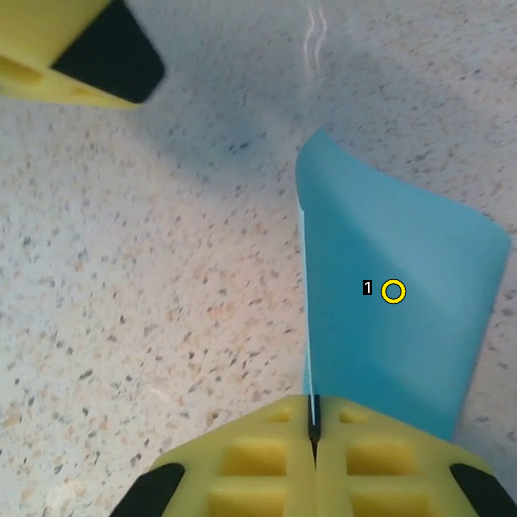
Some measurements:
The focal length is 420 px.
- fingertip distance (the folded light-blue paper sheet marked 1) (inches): 3
